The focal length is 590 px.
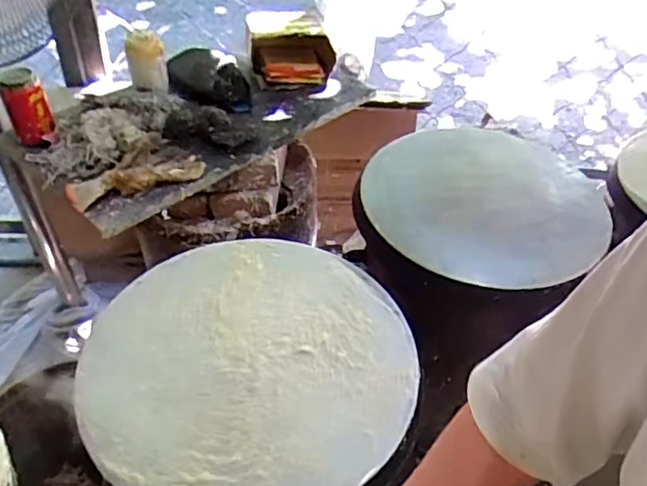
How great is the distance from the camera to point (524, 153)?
108.3 cm

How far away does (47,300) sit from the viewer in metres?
1.692

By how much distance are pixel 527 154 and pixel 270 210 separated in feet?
1.593

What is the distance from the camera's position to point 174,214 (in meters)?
1.082

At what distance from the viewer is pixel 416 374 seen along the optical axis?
2.259 ft

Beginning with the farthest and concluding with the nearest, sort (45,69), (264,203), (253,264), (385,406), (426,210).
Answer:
(45,69) → (264,203) → (426,210) → (253,264) → (385,406)

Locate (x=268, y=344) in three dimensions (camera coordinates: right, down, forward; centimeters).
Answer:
(-6.6, 12.2, 70.7)

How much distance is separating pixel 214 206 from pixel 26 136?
12.99 inches

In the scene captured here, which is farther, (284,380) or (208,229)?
(208,229)

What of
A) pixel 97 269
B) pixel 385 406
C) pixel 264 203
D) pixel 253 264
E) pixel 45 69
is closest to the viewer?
pixel 385 406

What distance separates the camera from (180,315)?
733mm

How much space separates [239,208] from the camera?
1.049 meters

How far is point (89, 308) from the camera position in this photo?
1.713 m

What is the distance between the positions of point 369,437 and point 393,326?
160 mm

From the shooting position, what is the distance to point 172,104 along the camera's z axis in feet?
3.450

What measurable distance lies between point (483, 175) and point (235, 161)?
1.443ft

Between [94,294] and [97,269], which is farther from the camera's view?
[97,269]

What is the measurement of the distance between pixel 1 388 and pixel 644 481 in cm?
175.5

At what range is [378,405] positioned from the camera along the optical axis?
659 millimetres

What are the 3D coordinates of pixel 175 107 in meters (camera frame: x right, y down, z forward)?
(-0.260, -0.239, 1.049)

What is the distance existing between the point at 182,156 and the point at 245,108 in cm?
20.3

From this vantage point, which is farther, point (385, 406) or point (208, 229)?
point (208, 229)

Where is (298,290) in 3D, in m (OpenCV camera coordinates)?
(-0.033, 0.062, 0.777)
